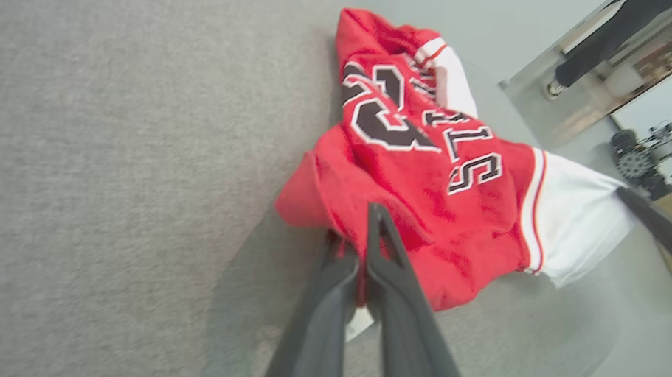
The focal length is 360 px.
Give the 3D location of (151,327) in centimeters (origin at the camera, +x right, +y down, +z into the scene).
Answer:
(-6.7, 5.1, 13.2)

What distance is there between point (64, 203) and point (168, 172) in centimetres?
4.0

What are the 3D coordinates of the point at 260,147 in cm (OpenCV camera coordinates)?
(-4.1, -2.2, 19.8)

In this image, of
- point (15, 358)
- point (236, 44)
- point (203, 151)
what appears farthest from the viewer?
point (236, 44)

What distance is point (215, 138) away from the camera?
0.606ft

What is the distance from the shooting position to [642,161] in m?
2.568

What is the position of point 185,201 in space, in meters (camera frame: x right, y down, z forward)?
(-0.065, 0.006, 0.160)

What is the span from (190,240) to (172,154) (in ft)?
0.138

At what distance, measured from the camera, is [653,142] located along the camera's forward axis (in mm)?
2651

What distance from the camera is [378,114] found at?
0.741 feet

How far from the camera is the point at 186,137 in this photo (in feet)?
0.578

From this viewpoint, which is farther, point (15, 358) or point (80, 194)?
point (80, 194)

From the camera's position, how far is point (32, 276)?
0.119 metres

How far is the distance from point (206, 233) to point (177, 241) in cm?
1.3

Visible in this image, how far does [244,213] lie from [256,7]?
16.6 cm

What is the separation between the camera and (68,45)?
0.164 metres

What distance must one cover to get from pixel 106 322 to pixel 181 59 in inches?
5.34

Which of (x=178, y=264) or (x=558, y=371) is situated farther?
(x=558, y=371)

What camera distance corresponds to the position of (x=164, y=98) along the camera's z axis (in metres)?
0.179

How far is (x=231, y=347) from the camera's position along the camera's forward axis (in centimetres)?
14.4

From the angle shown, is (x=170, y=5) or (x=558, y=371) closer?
(x=170, y=5)

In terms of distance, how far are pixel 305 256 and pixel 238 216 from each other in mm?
38

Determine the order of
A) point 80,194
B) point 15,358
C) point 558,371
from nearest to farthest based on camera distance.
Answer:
point 15,358 → point 80,194 → point 558,371
